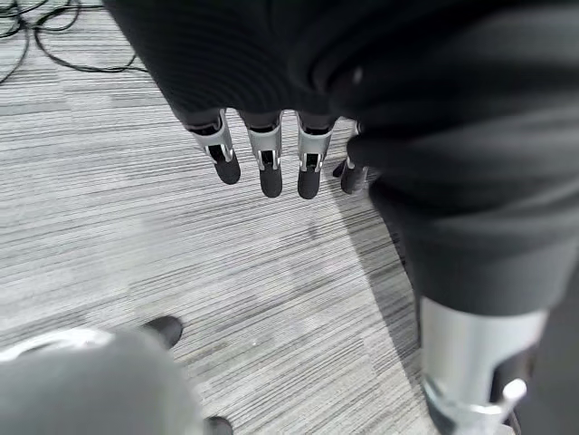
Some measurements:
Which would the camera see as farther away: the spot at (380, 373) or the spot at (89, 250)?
spot at (380, 373)
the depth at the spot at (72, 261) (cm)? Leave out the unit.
53.2
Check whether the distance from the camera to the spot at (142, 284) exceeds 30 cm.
yes
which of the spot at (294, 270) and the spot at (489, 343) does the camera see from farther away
spot at (294, 270)
